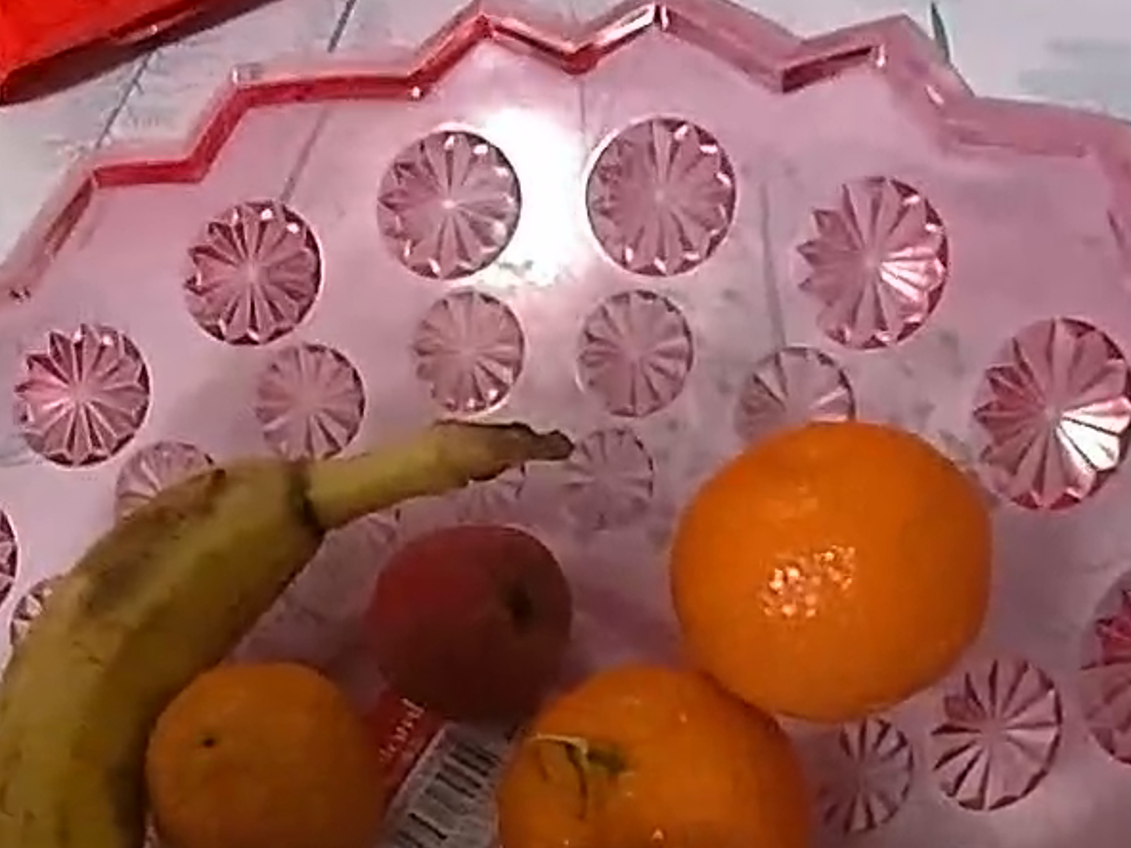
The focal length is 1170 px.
For my lab report, what is the width of the small red fruit at column 475, row 611?
About 3.4 cm

I need the width of the orange at column 837, row 550.
About 4.5 cm

In this picture, how far from the camera is the small red fruit at column 475, row 611?
About 18.4 cm

The orange at column 837, row 550 — depth?
About 15.2 cm

How far back from the lens is the banana at column 167, row 594?
About 18.4 cm

